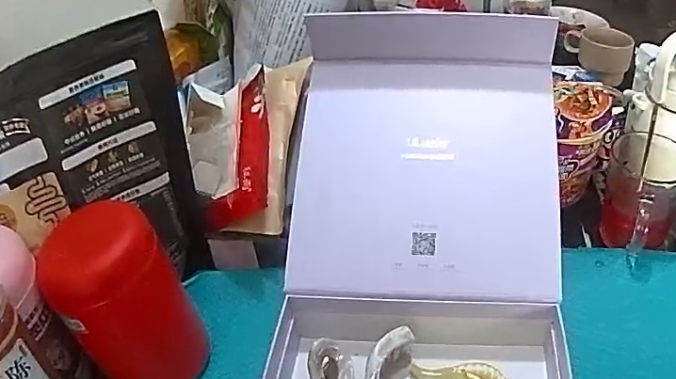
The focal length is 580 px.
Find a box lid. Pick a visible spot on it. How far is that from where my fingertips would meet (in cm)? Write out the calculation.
Where the fingertips would meet: at (418, 372), depth ≈ 13.1 cm
Box lid: at (430, 157), depth ≈ 48.9 cm
Forward = object depth - fingertip depth = 48.9 - 13.1 = 35.8 cm
Right of the fingertips ≈ 1.0 cm
Down from the fingertips ≈ -9.0 cm
Straight-line distance = √(forward² + right² + down²) = √(35.8² + 1.0² + (-9.0)²) = 36.9 cm
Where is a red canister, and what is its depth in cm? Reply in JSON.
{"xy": [105, 271], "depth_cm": 35.9}
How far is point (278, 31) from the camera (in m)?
0.599
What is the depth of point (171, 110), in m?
0.449
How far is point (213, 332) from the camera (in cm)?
49.7
